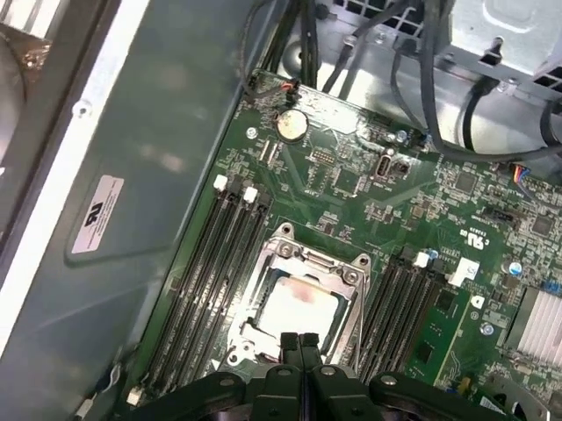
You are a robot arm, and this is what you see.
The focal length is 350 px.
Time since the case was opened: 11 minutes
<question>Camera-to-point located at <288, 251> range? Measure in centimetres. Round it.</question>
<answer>23 cm</answer>
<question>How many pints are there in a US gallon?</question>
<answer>There are 8 pints in a US gallon.</answer>
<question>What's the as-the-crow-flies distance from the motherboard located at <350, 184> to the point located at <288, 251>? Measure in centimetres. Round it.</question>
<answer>6 cm</answer>
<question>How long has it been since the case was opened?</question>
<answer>11 minutes</answer>
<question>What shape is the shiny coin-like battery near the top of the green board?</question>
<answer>Round</answer>
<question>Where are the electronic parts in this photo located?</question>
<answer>Inside an open computer case</answer>
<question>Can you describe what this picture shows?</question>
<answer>A black gripper is positioned over a green circuit board with a processor socket, memory slots and cables inside an open metal computer case.</answer>
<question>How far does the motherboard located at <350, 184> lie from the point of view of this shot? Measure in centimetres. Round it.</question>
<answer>23 cm</answer>
